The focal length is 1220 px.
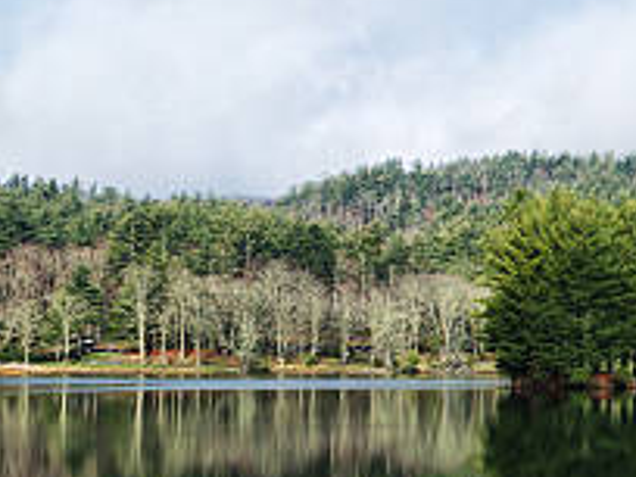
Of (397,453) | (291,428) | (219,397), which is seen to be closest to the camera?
(397,453)

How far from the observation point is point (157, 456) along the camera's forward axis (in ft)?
106

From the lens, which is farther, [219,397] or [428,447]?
[219,397]

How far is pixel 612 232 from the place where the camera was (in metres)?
69.0

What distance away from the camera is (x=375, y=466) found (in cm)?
2977

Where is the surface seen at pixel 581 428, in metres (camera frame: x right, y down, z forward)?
(8.67, 6.28, 39.42)

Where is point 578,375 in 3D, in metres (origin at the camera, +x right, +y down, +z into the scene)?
(14.58, 7.70, 67.13)

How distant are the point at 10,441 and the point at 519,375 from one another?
40385mm

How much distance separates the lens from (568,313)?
67001mm

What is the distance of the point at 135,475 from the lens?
2843 cm

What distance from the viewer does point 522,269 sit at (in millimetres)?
69562

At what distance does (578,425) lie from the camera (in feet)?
134

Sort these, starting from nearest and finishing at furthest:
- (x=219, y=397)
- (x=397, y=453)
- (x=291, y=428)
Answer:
(x=397, y=453) → (x=291, y=428) → (x=219, y=397)

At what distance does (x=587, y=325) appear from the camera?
66396 mm

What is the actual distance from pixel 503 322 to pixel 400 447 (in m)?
36.8

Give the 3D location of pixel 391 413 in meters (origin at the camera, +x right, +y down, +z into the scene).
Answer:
(2.96, 6.99, 48.80)

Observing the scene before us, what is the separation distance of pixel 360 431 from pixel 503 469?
456 inches

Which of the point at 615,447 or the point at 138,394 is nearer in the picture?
the point at 615,447

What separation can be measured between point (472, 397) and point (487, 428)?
21398 mm

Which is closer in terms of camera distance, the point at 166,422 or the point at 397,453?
the point at 397,453

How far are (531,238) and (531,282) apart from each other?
2.86 metres

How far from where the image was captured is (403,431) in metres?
39.3

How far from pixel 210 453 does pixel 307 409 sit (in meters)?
18.2
